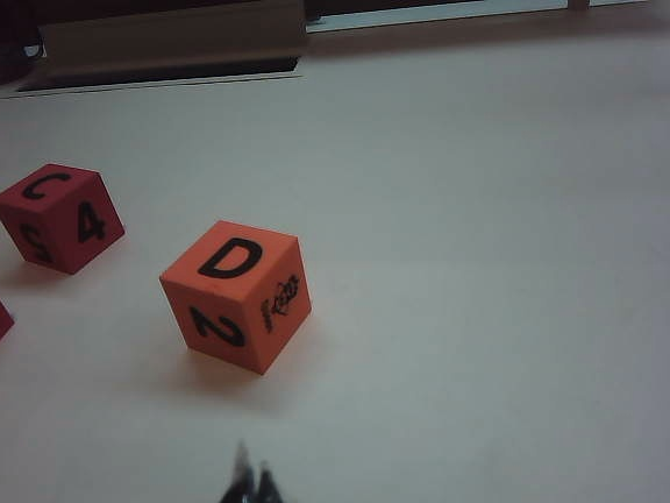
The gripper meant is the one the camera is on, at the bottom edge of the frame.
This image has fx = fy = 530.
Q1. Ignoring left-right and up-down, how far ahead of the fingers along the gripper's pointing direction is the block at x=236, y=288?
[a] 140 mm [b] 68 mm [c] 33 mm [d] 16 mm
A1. [a]

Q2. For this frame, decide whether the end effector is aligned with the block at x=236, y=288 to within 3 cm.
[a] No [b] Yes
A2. [a]

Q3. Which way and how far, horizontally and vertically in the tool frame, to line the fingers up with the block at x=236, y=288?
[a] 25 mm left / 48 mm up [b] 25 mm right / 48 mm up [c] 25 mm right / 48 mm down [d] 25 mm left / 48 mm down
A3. [d]

